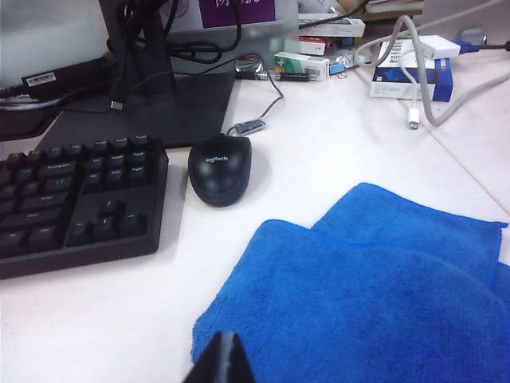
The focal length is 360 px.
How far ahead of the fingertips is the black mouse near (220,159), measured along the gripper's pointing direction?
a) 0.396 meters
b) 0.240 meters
b) 0.240 meters
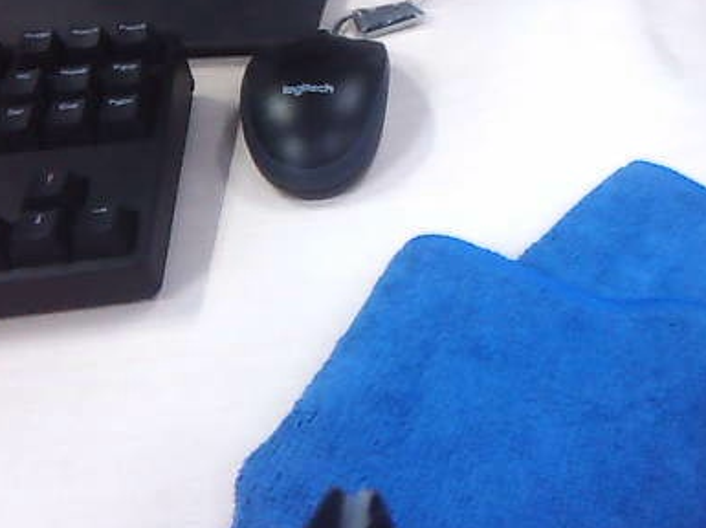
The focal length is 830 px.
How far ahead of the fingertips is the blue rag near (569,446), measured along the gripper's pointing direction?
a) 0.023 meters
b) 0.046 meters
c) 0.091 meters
c) 0.091 meters
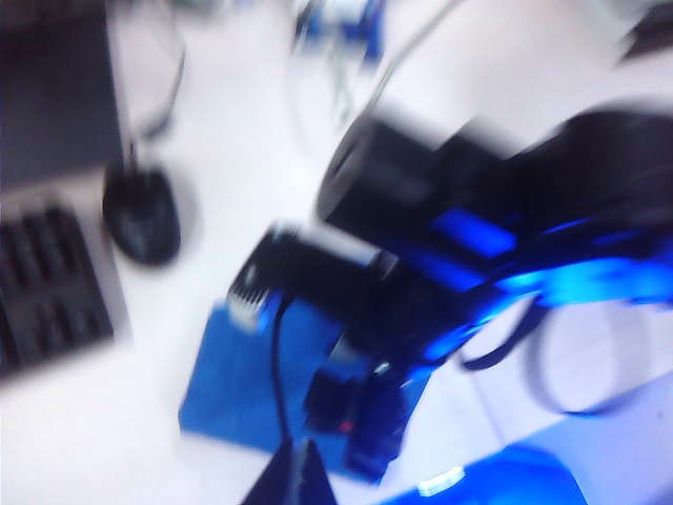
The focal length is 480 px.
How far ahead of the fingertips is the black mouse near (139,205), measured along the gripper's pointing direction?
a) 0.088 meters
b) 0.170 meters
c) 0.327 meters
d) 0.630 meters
c) 0.327 meters
